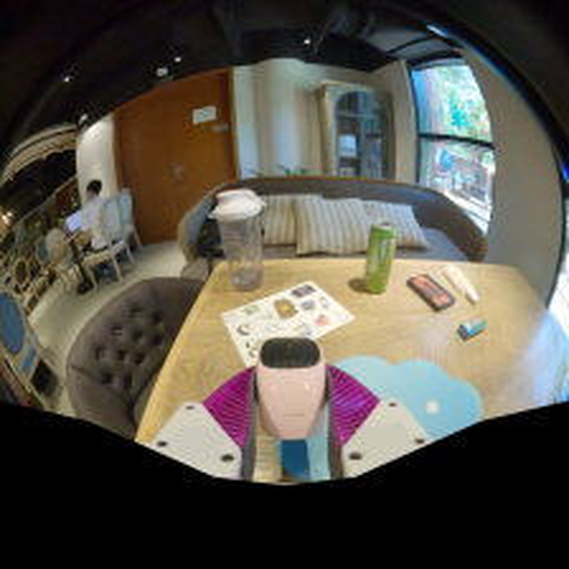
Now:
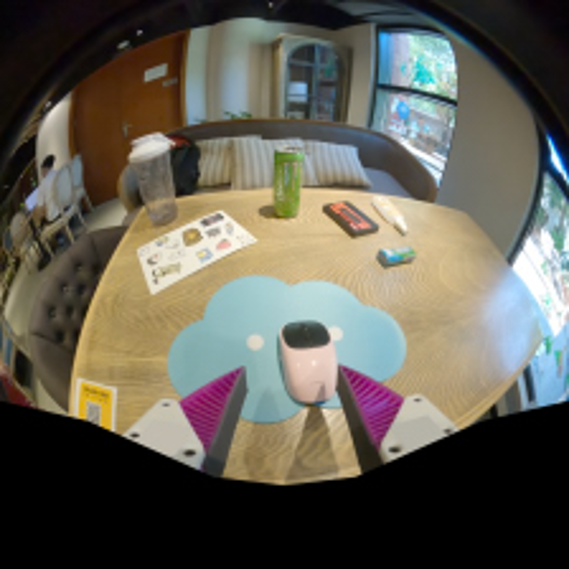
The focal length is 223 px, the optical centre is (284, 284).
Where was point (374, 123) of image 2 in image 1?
[421, 177]
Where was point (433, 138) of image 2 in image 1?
[476, 188]
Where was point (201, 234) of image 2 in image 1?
[296, 307]
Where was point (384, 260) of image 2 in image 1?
[465, 333]
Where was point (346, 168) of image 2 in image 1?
[406, 230]
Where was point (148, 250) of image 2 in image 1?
[236, 317]
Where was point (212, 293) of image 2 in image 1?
hidden
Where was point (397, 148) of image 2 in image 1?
[448, 204]
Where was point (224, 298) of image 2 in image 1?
hidden
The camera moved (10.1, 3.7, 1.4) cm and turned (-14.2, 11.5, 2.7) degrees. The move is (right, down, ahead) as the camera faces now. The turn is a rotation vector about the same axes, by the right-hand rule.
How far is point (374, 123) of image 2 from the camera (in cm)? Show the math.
Same point in image 1: (421, 177)
Lens distortion: too large to triangulate
Depth ≈ 177.1 cm
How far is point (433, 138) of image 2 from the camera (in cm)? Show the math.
Same point in image 1: (476, 188)
Lens distortion: too large to triangulate
Depth ≈ 124.6 cm
